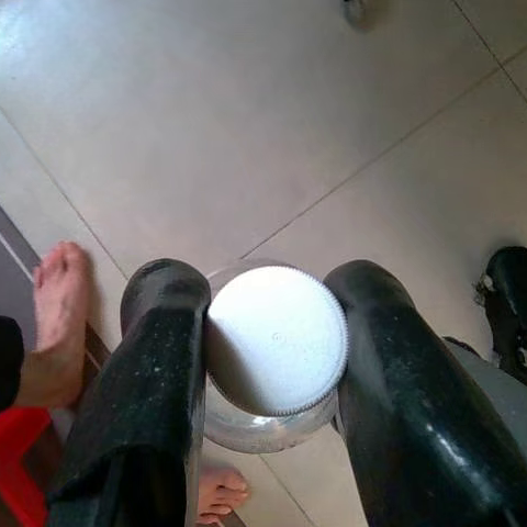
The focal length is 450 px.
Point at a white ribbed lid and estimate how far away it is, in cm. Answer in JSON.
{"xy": [276, 339], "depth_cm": 7.9}
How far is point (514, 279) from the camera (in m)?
0.58
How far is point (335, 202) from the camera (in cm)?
62.7
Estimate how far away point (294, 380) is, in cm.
7.6
